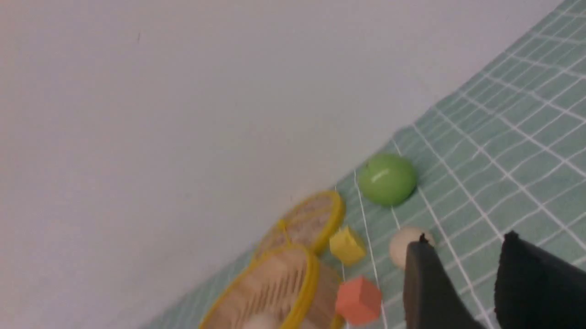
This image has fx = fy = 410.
depth reading for the yellow foam cube located at 346,245: 46.7 cm.
true width of the yellow foam cube located at 346,245: 3.5 cm.
the orange foam cube located at 359,299 depth estimate: 37.8 cm.
